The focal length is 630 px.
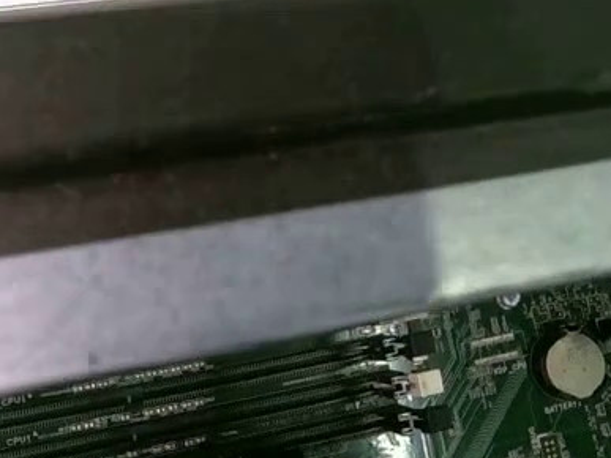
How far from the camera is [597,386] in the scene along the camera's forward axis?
0.205 metres

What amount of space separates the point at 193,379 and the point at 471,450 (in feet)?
0.283

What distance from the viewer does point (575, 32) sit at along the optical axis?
1.50 inches

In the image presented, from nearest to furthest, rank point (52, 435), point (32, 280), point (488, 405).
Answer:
point (32, 280)
point (52, 435)
point (488, 405)

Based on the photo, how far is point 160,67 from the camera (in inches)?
1.23

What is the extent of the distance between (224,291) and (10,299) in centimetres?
1.1

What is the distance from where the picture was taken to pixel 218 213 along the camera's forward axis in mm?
32

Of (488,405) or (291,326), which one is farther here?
(488,405)

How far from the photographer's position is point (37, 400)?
16.1 centimetres

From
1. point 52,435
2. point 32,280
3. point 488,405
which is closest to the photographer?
point 32,280

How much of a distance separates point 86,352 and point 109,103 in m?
0.012

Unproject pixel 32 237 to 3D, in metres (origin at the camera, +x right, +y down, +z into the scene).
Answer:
(-0.013, 0.000, 0.030)

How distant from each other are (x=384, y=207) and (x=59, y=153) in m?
0.017

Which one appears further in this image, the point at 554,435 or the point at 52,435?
the point at 554,435

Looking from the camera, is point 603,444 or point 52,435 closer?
point 52,435

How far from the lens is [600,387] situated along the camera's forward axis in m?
0.206

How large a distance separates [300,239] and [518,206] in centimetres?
1.3

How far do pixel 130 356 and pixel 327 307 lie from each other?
1.0 cm

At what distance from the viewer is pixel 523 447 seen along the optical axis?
197mm

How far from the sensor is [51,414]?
0.530 feet

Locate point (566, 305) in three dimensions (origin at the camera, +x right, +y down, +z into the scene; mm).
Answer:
(82, 24, 209)

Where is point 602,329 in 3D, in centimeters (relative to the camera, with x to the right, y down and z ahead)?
(9.4, 3.2, 20.9)

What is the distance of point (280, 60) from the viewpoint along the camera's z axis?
0.109 feet
